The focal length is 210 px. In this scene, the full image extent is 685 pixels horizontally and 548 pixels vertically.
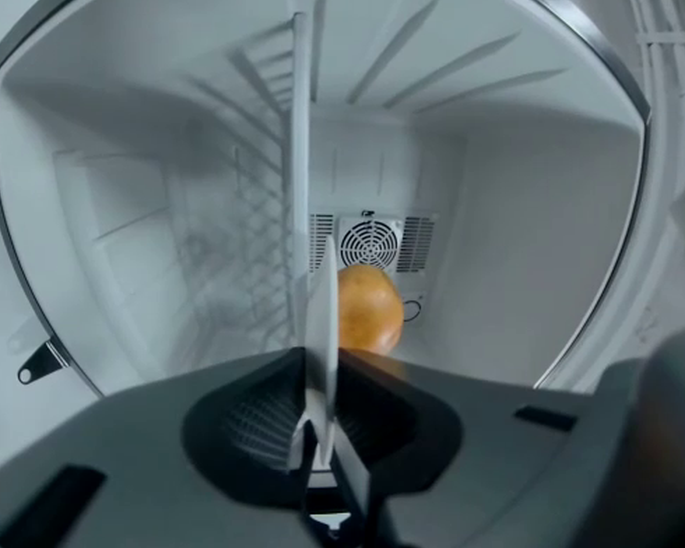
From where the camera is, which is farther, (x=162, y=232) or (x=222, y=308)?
(x=222, y=308)

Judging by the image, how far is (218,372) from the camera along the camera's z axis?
7.1 cm

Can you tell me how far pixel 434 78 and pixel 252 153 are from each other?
20.0 cm

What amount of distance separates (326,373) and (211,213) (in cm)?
24.4

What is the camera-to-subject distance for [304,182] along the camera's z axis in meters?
0.08

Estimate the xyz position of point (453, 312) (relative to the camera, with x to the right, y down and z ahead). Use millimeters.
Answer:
(169, 61, 308)

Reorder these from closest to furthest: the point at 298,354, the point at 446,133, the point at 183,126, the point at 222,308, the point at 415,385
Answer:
the point at 415,385, the point at 298,354, the point at 183,126, the point at 446,133, the point at 222,308

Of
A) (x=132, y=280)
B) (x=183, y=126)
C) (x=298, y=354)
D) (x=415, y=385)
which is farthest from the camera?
(x=183, y=126)

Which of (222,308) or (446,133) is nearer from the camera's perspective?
(446,133)

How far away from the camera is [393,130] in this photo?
0.22 metres

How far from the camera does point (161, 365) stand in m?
0.18

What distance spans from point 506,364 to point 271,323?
33.6cm

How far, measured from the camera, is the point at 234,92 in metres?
0.13

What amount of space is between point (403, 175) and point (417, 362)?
0.28m

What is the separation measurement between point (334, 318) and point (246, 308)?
265mm

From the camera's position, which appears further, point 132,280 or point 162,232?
point 162,232

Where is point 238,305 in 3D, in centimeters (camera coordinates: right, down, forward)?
(-16.5, 5.3, 31.4)

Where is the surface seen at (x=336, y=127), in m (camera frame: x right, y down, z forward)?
(-0.005, -0.168, 0.208)

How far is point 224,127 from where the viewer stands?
18.5 cm

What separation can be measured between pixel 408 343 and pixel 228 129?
1.367 feet

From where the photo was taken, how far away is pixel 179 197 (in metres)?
0.20

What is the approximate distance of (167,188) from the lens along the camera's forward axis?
0.18 metres

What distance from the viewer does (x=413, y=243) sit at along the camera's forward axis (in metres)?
0.30
